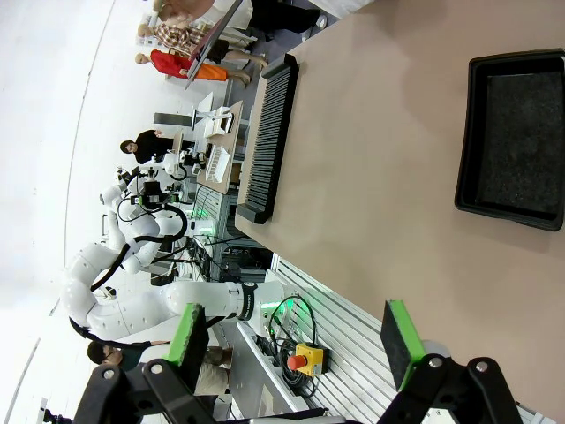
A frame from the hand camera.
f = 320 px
Guess how far the tray at (516,137) is from the lens. [inches] Roughly is fine. Answer in a sentence.
=> That's 11 in.
How far from the rack at (269,133) is the tray at (516,137), in inches? Roughly is fine. Answer in a sentence.
=> My estimate is 28 in.
Say the depth of the point at (218,154). [inches] Roughly is fine. Tell me briefly.
=> Looks like 83 in.
